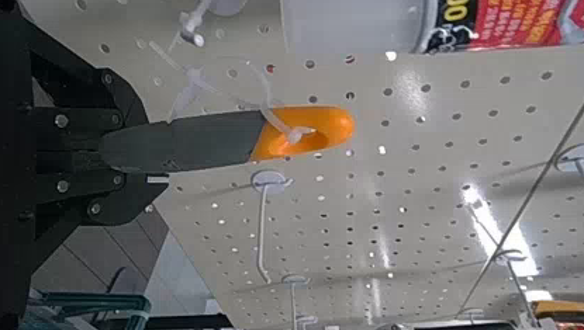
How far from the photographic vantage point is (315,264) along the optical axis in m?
0.409

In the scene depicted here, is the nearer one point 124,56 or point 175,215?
point 124,56

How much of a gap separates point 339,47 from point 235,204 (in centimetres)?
23.8

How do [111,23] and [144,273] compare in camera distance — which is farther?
[144,273]

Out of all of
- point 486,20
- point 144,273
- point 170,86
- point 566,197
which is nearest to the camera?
point 486,20

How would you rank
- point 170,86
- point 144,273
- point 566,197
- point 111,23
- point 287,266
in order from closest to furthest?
point 111,23 < point 170,86 < point 566,197 < point 287,266 < point 144,273

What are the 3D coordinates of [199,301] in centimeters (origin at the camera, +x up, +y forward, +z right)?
(-129.7, 286.1, -88.0)

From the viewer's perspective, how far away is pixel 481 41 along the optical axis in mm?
117

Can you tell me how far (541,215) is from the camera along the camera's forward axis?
33.3 centimetres

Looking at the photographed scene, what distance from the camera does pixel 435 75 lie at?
22.6 centimetres

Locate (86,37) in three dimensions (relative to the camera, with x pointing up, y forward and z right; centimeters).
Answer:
(9.0, 21.3, -14.4)

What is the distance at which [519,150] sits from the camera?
10.73 inches

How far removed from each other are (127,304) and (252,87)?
26.9 centimetres

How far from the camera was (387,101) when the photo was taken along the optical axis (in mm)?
242

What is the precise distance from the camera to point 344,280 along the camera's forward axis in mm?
436

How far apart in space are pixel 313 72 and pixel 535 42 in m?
0.135

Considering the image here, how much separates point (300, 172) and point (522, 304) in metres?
0.464

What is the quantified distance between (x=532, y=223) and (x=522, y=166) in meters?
0.104

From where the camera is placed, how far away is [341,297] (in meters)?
0.473

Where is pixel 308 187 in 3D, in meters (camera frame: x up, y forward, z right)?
(-0.023, 0.308, 0.017)

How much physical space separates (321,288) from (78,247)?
0.453m

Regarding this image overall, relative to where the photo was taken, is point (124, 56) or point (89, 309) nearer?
point (124, 56)

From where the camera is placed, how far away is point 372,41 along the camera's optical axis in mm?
120
